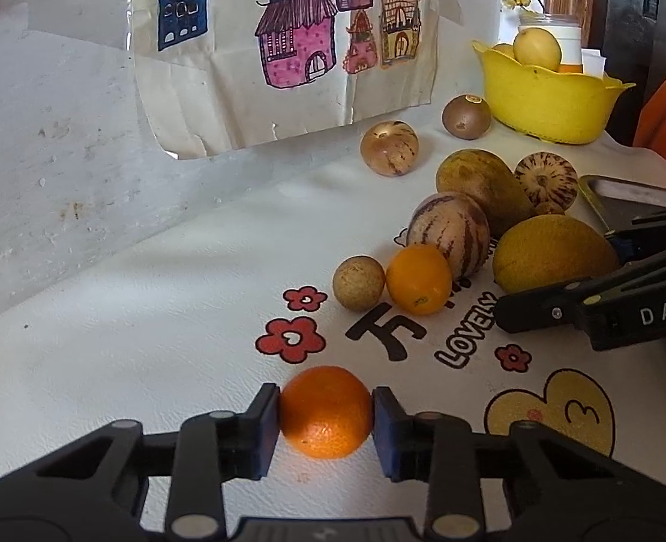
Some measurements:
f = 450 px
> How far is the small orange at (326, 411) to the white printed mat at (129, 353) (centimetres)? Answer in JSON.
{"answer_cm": 10.5}
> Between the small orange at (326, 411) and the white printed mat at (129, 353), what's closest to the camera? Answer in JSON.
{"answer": "small orange"}
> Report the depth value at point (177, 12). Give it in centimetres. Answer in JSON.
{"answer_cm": 22.2}
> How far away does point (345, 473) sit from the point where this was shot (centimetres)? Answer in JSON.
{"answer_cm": 14.7}
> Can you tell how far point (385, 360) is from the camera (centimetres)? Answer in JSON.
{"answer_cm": 19.4}
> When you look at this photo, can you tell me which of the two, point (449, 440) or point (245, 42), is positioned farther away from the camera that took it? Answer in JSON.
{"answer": "point (245, 42)"}
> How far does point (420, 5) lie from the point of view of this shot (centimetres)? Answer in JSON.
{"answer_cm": 40.1}
